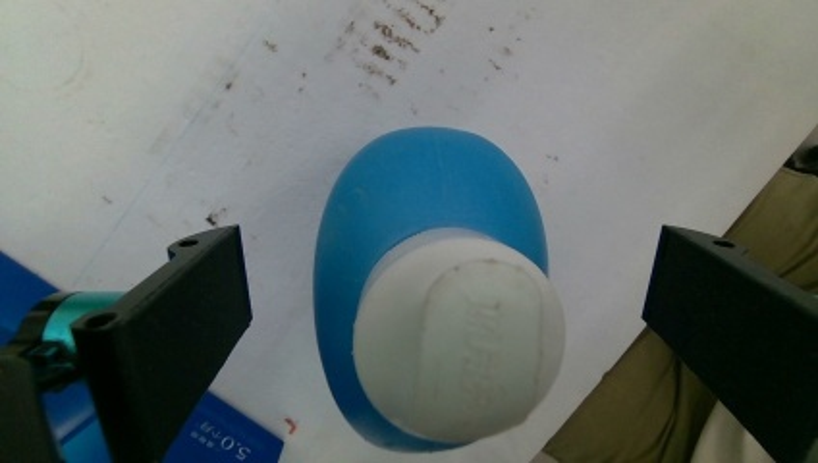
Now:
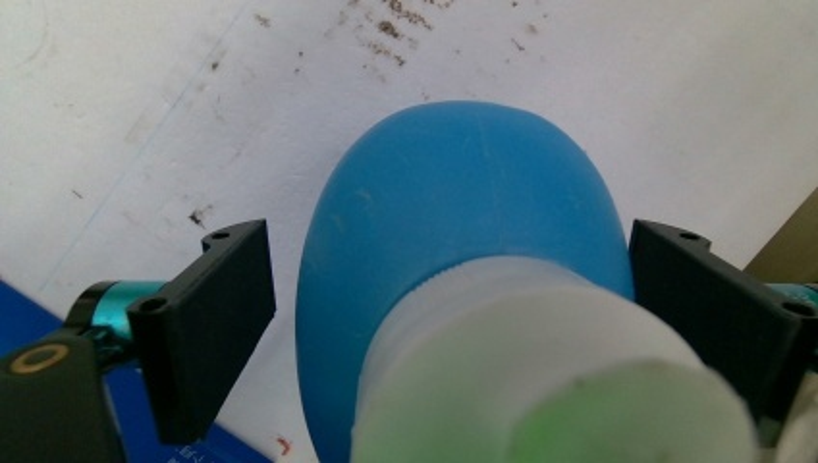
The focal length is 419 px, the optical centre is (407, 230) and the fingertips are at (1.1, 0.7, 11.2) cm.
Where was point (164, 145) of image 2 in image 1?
[184, 156]
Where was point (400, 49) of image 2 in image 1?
[391, 69]
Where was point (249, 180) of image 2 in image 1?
[259, 186]
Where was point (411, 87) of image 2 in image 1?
[402, 103]
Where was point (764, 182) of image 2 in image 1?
[720, 182]
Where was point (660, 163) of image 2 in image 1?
[624, 167]
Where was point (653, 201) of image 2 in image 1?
[618, 201]
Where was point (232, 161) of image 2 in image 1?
[244, 169]
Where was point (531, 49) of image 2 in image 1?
[507, 68]
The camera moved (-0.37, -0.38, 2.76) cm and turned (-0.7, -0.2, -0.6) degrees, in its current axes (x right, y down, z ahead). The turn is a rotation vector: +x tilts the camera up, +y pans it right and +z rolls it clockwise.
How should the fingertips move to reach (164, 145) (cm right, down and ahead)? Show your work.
In image 1: (184, 156)
Lens distortion: small
Corrected for the turn = (184, 156) rotated by (0.7, 0.2, 0.6) degrees = (186, 149)
Parallax in x = 186 − 164 = 22 px
Pixels from centre = 186 − 407 = -221 px
Depth = (focal length × move right − pixels from centre × move ahead) ÷ parallax = (419 × (-0.37) − (-221) × 2.76) ÷ 22 = (-155.03 − (-609.96)) ÷ 22 = 454.93 ÷ 22 = 20.7 cm
Right of the camera = (x − centre x) × depth ÷ focal length = (164 − 407) × 20.7 ÷ 419 = -12.0 cm
Down from the camera = (y − centre y) × depth ÷ focal length = (145 − 230) × 20.7 ÷ 419 = -4.2 cm
Offset = (right, down, depth) − fingertips = (-12.0, -4.2, 20.7) − (1.1, 0.7, 11.2) = (-13.1, -4.9, 9.5) cm
Is that point where the fingertips would close? no
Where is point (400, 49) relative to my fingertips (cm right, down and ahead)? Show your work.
In image 1: (391, 69)
Lens distortion: small
Corrected for the turn = (391, 69) rotated by (0.7, 0.2, 0.6) degrees = (394, 63)
Parallax in y = 63 − 49 = 14 px
Pixels from centre = 63 − 230 = -167 px
Depth = (focal length × move down − pixels from centre × move ahead) ÷ parallax = (419 × (-0.38) − (-167) × 2.76) ÷ 14 = (-159.22 − (-460.92)) ÷ 14 = 301.7 ÷ 14 = 21.6 cm
Right of the camera = (x − centre x) × depth ÷ focal length = (400 − 407) × 21.6 ÷ 419 = -0.4 cm
Down from the camera = (y − centre y) × depth ÷ focal length = (49 − 230) × 21.6 ÷ 419 = -9.3 cm
Offset = (right, down, depth) − fingertips = (-0.4, -9.3, 21.6) − (1.1, 0.7, 11.2) = (-1.5, -10.0, 10.4) cm
Is that point where the fingertips would close? no
